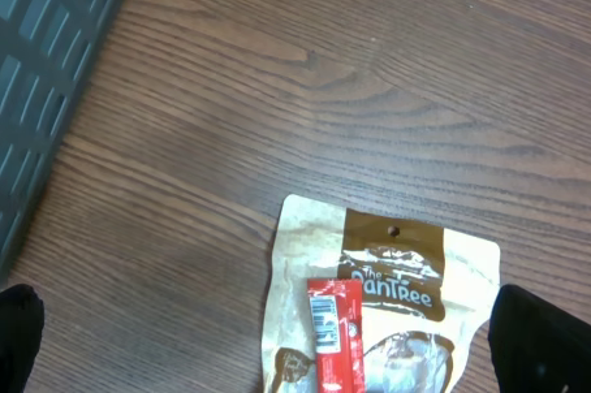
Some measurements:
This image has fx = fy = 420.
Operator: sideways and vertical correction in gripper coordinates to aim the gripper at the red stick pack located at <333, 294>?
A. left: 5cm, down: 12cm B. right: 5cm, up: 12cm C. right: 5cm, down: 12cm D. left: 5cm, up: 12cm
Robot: C
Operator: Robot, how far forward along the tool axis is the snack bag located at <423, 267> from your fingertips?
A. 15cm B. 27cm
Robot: A
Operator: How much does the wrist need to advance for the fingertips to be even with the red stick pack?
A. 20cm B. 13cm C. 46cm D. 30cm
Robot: B
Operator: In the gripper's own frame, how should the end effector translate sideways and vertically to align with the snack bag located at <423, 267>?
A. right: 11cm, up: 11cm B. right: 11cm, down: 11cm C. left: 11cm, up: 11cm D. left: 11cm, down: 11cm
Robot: B
